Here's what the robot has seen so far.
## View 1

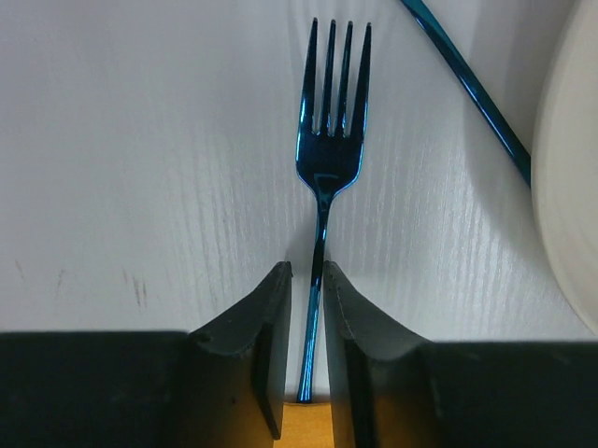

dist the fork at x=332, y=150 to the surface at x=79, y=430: 113 mm
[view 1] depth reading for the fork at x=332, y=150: 129 mm
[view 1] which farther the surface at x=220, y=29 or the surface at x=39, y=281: the surface at x=39, y=281
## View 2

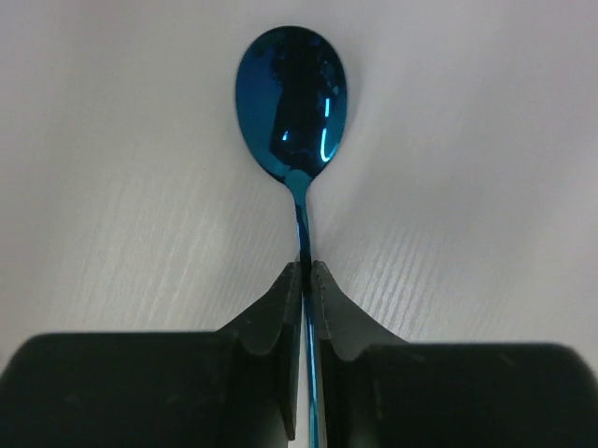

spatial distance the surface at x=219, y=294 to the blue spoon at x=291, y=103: 80 mm
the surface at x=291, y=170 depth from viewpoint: 133 mm
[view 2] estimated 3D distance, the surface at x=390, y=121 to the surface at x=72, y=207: 127 mm
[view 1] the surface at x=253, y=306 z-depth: 96 mm
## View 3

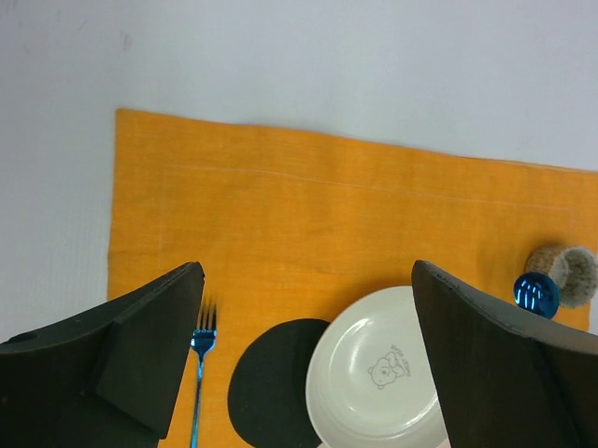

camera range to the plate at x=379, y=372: 397 mm
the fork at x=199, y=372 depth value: 353 mm
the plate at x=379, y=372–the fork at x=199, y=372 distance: 190 mm
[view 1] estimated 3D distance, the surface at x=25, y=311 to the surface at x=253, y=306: 141 mm
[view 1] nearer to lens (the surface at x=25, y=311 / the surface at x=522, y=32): the surface at x=522, y=32
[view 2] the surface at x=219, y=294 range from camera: 148 mm
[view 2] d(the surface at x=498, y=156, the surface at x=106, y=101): 150 mm
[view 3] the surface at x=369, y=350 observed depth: 391 mm
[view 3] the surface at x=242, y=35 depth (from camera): 344 mm
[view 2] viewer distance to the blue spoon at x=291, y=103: 127 mm
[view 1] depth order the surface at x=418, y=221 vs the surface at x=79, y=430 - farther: the surface at x=418, y=221
